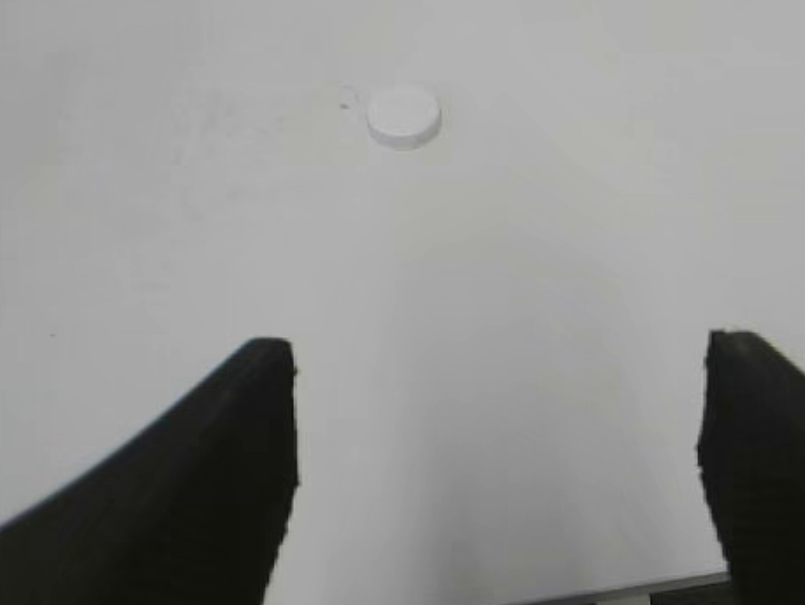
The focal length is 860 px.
the round white cap z distance from camera (inches): 18
